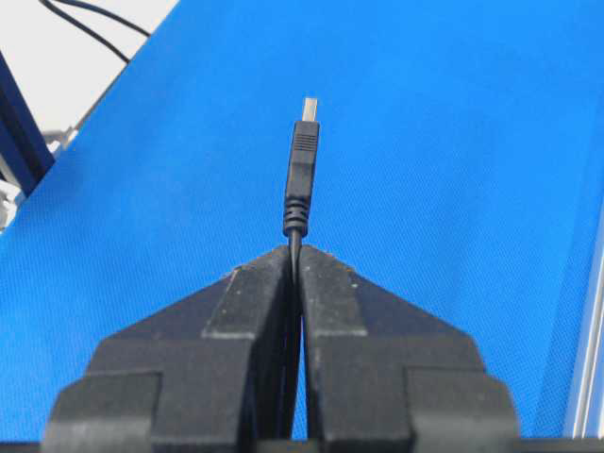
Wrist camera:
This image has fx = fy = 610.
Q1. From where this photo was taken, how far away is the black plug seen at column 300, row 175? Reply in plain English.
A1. Close to 16.1 centimeters.

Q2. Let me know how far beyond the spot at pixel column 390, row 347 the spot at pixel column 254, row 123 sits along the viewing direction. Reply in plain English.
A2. 20.7 centimeters more distance.

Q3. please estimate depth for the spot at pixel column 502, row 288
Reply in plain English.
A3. Approximately 25.0 centimeters.

